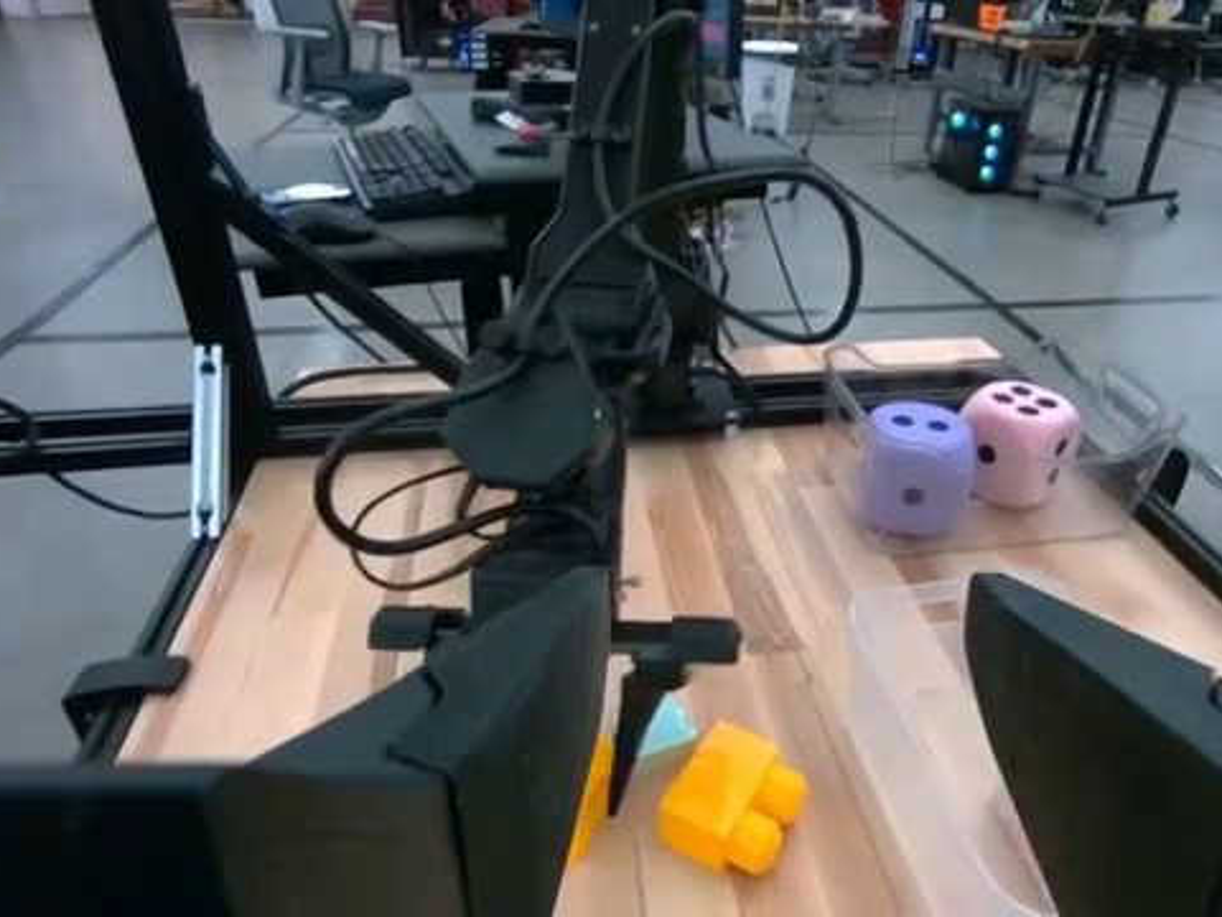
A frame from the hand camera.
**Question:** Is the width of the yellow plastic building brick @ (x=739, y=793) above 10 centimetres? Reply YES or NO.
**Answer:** NO

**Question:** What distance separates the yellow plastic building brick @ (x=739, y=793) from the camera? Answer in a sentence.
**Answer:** The z-distance from the camera to the yellow plastic building brick @ (x=739, y=793) is 0.416 metres.

